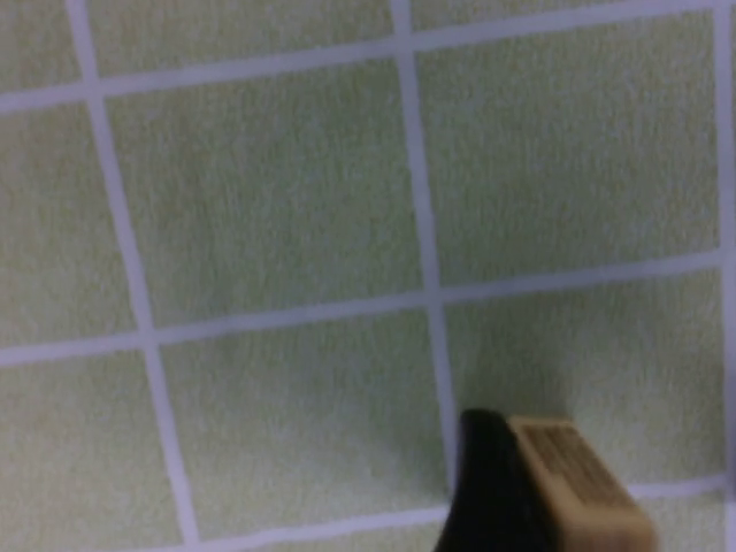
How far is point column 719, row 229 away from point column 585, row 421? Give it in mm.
My estimate is 37 mm.
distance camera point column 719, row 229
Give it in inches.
Maybe 4.3 in.
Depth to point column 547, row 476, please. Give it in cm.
Maybe 9.2 cm.
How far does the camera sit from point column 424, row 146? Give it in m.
Roughly 0.105 m.
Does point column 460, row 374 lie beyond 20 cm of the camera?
no
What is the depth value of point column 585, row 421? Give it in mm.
I'd estimate 116 mm.
